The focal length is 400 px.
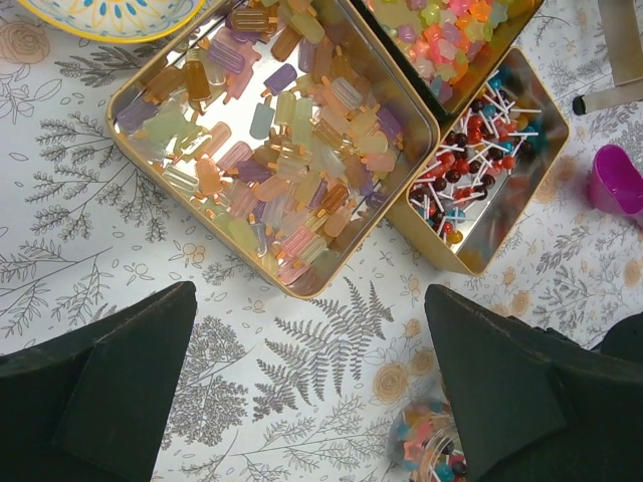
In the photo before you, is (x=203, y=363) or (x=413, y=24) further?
(x=413, y=24)

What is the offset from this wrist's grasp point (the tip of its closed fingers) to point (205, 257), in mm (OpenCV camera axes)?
(-82, -8, 156)

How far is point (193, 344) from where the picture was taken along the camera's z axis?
1.003 ft

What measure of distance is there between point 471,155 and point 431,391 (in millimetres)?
243

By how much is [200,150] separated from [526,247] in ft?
1.223

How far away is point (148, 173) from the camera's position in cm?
25.8

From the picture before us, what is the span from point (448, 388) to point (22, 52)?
310 mm

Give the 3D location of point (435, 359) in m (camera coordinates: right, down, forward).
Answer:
(0.126, 0.119, 0.406)

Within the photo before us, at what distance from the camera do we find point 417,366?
397 millimetres

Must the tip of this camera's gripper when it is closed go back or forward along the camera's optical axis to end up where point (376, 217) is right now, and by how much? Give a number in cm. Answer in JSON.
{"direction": "forward", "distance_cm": 15.4}

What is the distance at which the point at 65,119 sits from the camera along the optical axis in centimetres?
26.1

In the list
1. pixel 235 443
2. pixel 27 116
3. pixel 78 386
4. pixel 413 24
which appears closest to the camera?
pixel 78 386

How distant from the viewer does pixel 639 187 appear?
0.463m

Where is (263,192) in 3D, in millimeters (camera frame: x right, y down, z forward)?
(-38, -40, 304)

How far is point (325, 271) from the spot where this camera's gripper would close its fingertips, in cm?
15.3

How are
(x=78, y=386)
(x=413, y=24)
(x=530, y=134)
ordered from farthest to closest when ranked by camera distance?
(x=530, y=134) → (x=413, y=24) → (x=78, y=386)

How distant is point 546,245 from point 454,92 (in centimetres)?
22.7

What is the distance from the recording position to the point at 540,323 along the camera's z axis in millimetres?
469

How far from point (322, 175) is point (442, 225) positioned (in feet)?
0.418

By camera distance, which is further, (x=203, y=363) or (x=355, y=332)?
(x=355, y=332)

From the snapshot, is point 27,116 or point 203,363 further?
point 203,363

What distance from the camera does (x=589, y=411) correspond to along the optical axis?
0.062 metres

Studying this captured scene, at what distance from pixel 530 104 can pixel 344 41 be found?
0.710 feet

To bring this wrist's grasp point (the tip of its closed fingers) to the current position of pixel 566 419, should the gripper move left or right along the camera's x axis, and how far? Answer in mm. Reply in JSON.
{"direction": "right", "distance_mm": 45}

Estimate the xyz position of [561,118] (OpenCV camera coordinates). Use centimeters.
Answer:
(24.5, -12.4, 38.5)

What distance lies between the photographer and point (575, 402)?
0.065 metres

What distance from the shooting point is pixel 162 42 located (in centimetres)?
28.1
